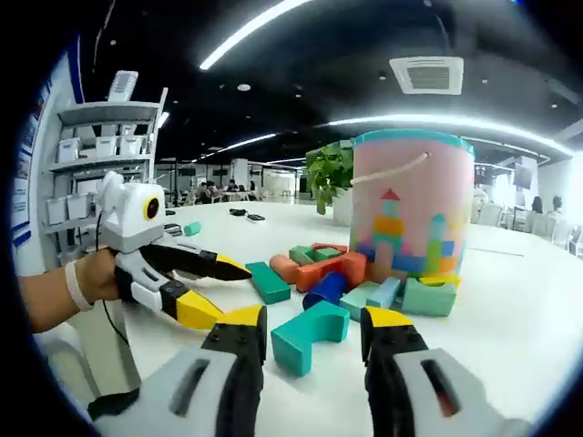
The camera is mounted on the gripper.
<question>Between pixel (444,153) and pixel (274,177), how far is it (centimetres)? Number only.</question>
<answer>564.5</answer>
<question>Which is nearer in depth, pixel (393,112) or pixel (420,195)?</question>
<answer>pixel (420,195)</answer>
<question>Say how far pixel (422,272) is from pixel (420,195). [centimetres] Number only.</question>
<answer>8.9</answer>
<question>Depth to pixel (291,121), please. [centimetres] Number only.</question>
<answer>418.2</answer>
